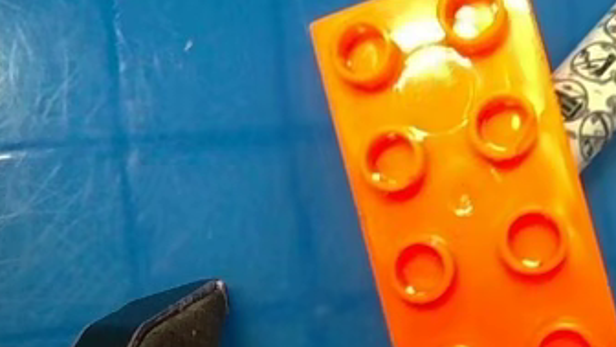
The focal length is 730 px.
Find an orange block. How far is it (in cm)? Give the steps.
Location: (472, 190)
Edge pixels: (364, 227), (578, 170)
Apparent span = sqrt((578 - 364)^2 + (227 - 170)^2) = 221 px
Physical span: about 3.0 cm
Depth = focal length * physical span / apparent span = 730 * 3.0 / 221 = 9.9 cm
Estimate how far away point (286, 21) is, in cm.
11.6
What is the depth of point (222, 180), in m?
0.110
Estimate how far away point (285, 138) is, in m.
0.113
